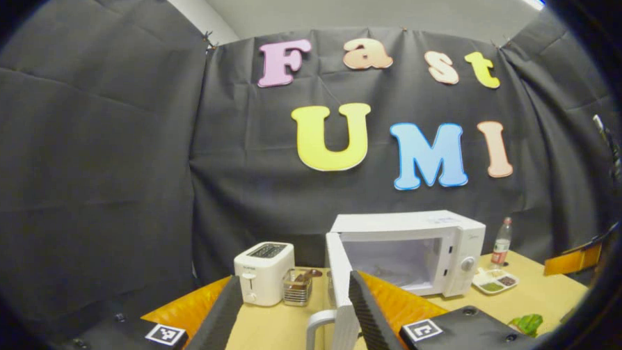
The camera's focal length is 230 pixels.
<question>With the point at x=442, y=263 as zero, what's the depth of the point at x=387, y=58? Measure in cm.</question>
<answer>50.4 cm</answer>
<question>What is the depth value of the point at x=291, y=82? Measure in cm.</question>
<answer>104.4 cm</answer>
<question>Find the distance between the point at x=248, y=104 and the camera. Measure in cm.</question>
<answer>104.1 cm</answer>
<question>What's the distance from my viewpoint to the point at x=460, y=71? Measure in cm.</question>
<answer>93.8 cm</answer>
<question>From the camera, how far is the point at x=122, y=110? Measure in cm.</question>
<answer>56.2 cm</answer>
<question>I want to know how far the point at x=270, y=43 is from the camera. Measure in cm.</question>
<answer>113.0 cm</answer>
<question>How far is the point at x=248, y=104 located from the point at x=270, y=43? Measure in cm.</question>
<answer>52.8 cm</answer>
